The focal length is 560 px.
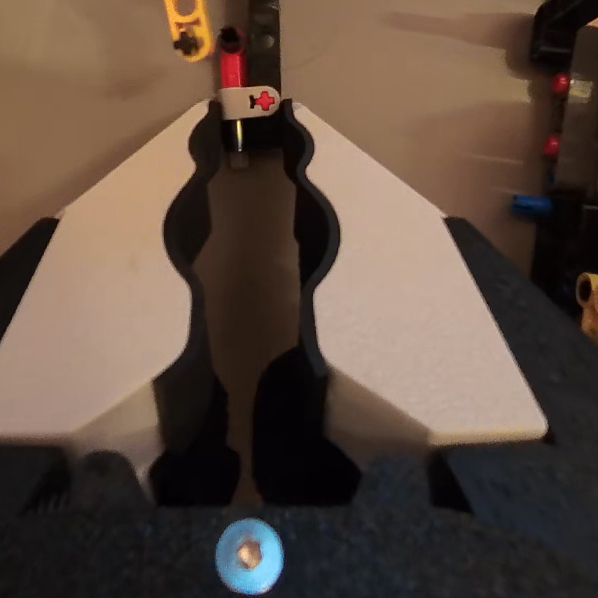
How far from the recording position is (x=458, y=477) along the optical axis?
0.067 m

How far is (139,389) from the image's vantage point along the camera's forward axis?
7.1 cm

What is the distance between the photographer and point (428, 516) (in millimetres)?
60

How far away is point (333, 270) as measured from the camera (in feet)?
0.282

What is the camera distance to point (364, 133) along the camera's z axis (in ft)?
0.489

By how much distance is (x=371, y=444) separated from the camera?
0.076 m

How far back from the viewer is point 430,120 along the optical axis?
14.8 centimetres

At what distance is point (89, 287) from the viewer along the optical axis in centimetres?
8.1

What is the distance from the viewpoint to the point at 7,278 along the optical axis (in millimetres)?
82
